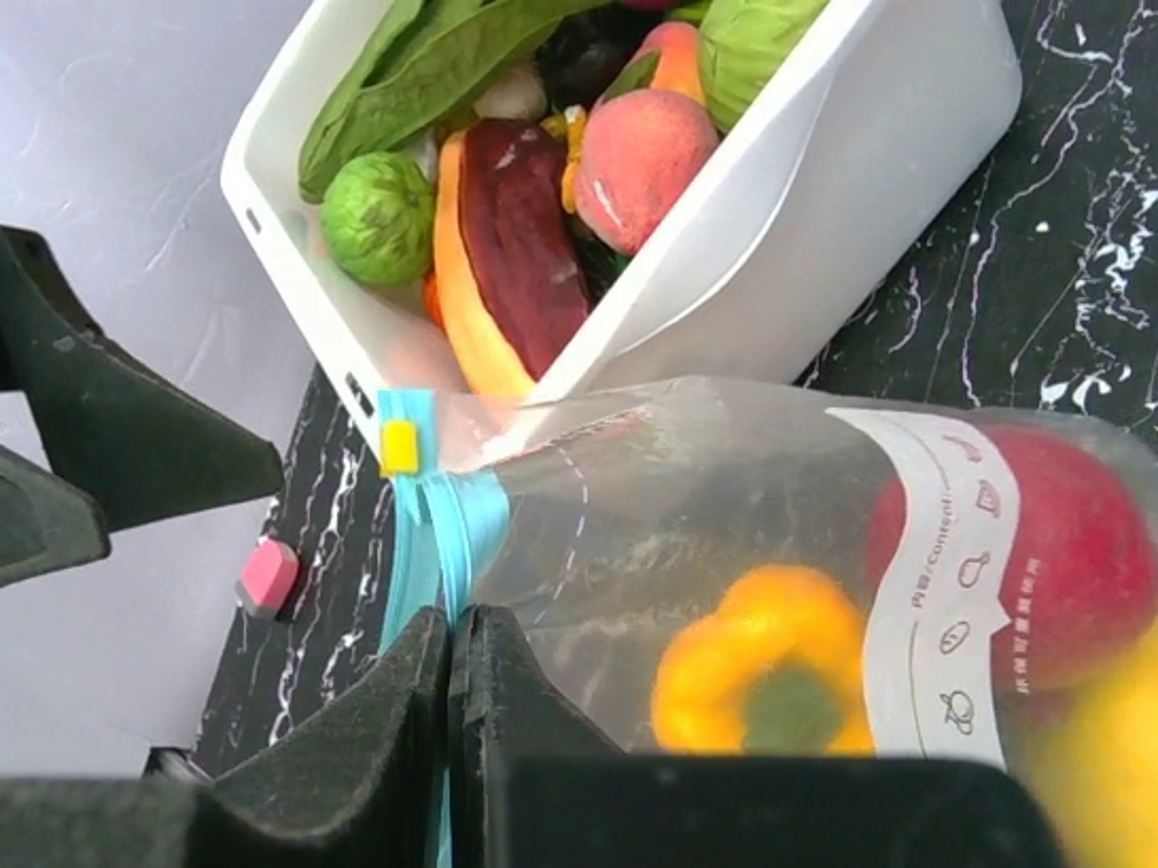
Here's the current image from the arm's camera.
For this image, determine the depth of the yellow pepper seen at (783,627). I need it in mm. Just the number.
205
Not the length, the width: how wide is the bumpy green toy fruit seen at (382,196)? I need it in mm. Just the number.
62
Compute the norm of the vector from the yellow pepper seen at (783,627) to the bumpy green toy fruit seen at (382,196). I need it in mm. Just the number.
376
